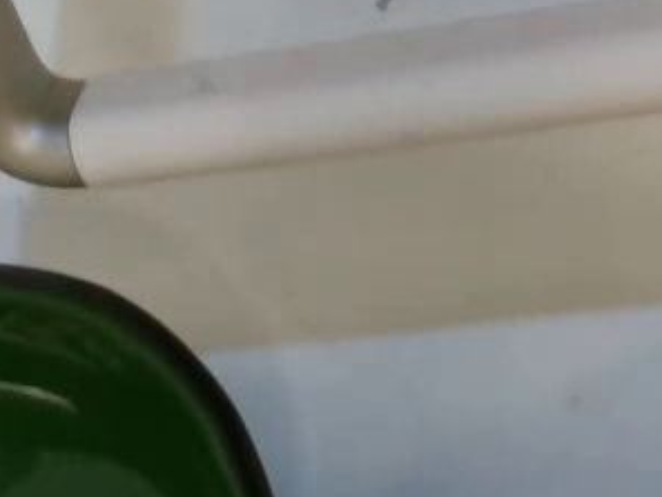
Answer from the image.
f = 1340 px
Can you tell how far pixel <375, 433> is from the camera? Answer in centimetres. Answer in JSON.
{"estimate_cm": 34.4}

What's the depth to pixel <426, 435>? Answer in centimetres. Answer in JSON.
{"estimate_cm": 33.9}

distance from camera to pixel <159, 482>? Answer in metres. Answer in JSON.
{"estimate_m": 0.351}

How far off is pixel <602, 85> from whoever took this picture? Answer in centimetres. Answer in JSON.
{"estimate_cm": 21.8}

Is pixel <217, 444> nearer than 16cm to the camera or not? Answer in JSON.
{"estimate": false}

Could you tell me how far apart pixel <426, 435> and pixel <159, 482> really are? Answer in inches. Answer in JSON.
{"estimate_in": 2.8}

